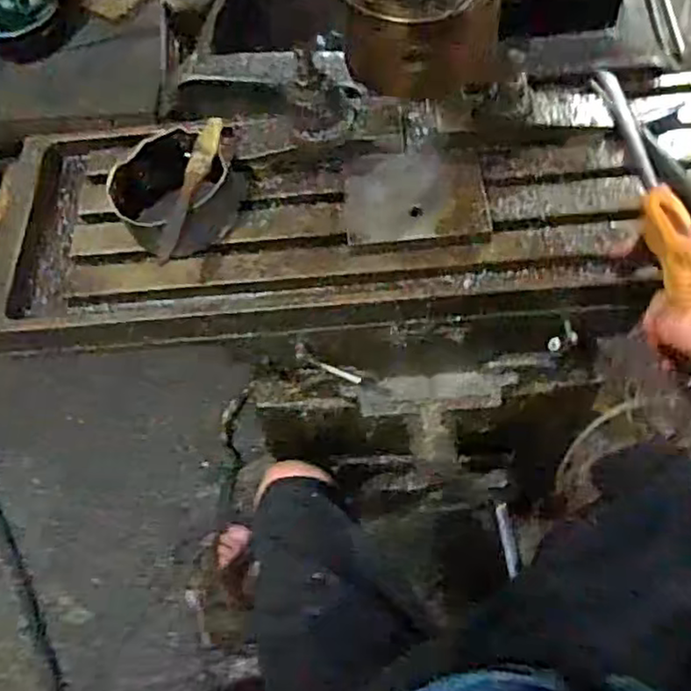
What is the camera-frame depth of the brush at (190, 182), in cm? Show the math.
Opposite edges: (218, 117), (161, 264)
Actual size parallel to the image plane ≈ 13.8 cm
Size in pixels = sqrt((218 - 161)^2 + (264 - 117)^2) = 158 px
Focal length ≈ 660 px
Depth = focal length * actual size / size in pixels = 660 * 13.8 / 158 = 57.6 cm
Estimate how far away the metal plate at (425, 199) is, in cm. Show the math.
Opposite edges: (341, 209), (487, 198)
Actual size parallel to the image plane ≈ 13.4 cm
Size in pixels = sqrt((487 - 341)^2 + (209 - 198)^2) = 146 px
Depth = focal length * actual size / size in pixels = 660 * 13.4 / 146 = 60.6 cm
